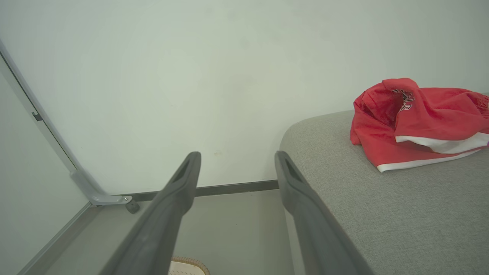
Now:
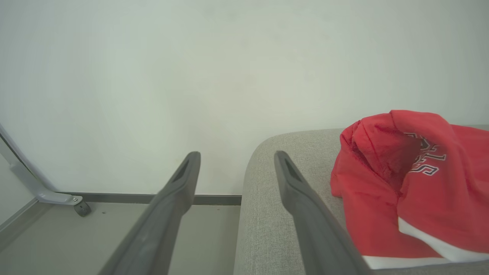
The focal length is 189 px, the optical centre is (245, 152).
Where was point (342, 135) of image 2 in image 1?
[355, 102]
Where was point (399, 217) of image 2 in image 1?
[396, 136]
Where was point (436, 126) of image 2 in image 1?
[407, 83]
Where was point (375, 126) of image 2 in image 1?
[374, 91]
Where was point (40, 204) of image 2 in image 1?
[93, 207]
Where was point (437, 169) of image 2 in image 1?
[411, 105]
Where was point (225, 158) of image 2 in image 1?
[257, 147]
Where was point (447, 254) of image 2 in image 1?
[423, 142]
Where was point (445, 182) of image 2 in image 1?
[415, 109]
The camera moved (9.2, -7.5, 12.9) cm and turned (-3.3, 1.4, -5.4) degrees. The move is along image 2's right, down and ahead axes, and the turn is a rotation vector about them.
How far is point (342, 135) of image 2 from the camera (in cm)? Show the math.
Match in image 1: (355, 102)
Lens distortion: small
With the camera's turn undone = (355, 102) rotated by (3.3, -1.4, 5.4) degrees = (355, 101)
Parallax in y = 101 - 135 = -34 px
Pixels from centre = 101 - 152 = -51 px
Depth = (focal length · move down - pixels from centre · move ahead) / parallax = (189 · (-7.5) - (-51) · 12.9) / (-34) = (-1417.5 - (-657.9)) / (-34) = -759.6 / (-34) = 22.3 cm
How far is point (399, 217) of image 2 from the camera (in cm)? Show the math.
Match in image 1: (396, 136)
Lens distortion: too large to triangulate
Estimated depth ≈ 15.7 cm
